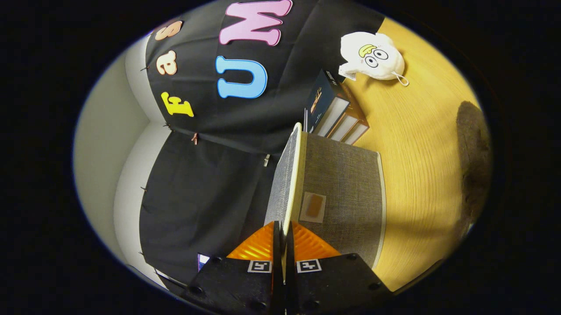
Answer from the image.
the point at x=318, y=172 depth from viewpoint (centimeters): 19
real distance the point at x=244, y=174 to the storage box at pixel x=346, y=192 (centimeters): 93
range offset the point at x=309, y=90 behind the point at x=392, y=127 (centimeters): 40
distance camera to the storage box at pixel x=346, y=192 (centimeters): 19
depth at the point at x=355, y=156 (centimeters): 23
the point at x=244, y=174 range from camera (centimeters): 103
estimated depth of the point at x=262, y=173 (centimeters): 105
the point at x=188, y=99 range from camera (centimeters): 75
